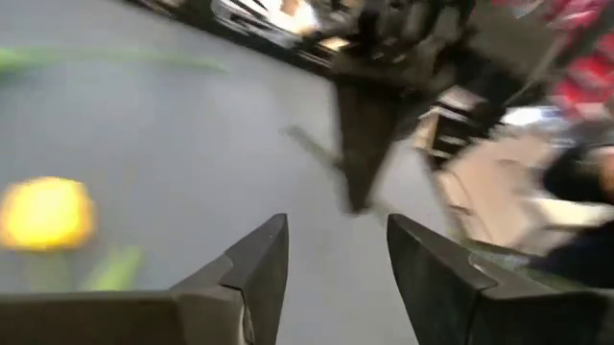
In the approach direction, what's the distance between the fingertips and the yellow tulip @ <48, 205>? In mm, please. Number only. 60
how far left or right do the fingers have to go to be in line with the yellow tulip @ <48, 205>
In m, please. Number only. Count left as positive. 0.158
